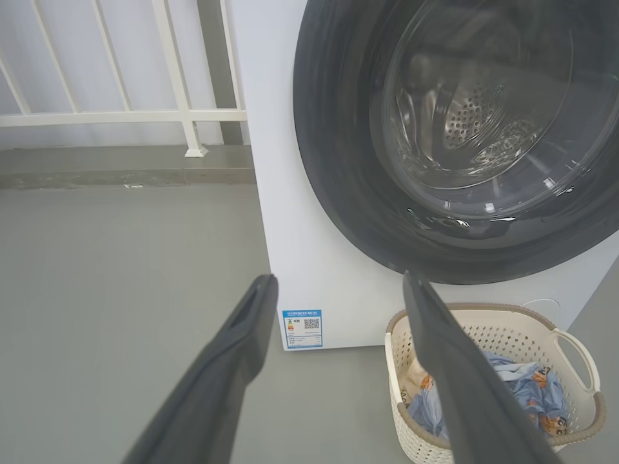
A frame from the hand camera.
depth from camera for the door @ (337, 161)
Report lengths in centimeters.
The camera sees the door @ (337, 161) at a depth of 35.4 cm.
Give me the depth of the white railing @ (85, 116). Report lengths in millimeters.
The estimated depth of the white railing @ (85, 116) from the camera is 994 mm.
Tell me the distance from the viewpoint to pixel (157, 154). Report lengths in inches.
From the viewpoint of this photo, pixel (157, 154) is 43.5 in away.
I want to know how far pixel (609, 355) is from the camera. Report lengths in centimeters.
From the viewpoint of this photo, pixel (609, 355) is 55.1 cm away.
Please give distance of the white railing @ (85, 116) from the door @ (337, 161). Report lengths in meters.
Straight-line distance, the white railing @ (85, 116) to the door @ (337, 161): 0.976 m.
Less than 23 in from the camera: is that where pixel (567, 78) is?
yes
